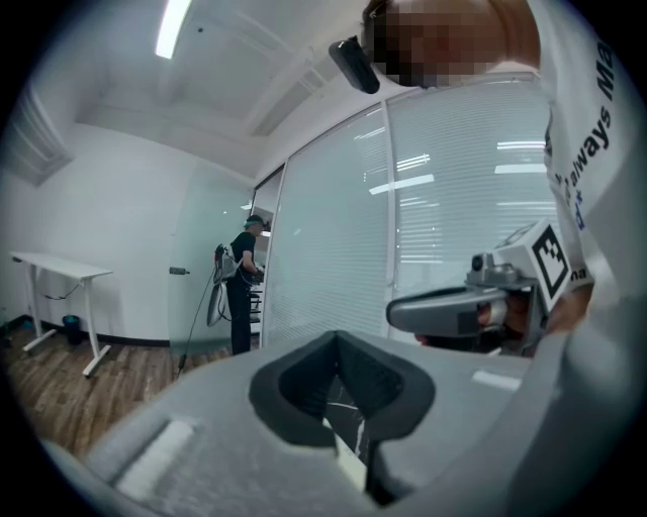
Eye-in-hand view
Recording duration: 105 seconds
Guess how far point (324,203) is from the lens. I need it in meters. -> It's roughly 0.96 m from the lens.
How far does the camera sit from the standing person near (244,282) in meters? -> Roughly 1.45 m.
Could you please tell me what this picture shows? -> It shows a fisheye view past a dark-padded gripper into a white-walled room, with someone holding a similar-looking device nearby and another person standing by a glass door.
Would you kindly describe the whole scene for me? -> A wide fisheye view shows a bright room with white walls, a wood-look floor and frosted or striped glass panels. A person in a white printed shirt leans in on the right beside a grey device with a black-and-white square marker, while another person in dark clothes stands near an open glass door. A white table stands on the left, and grey gripper parts with dark padding fill the foreground.
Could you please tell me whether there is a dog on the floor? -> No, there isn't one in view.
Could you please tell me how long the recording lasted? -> 105 seconds
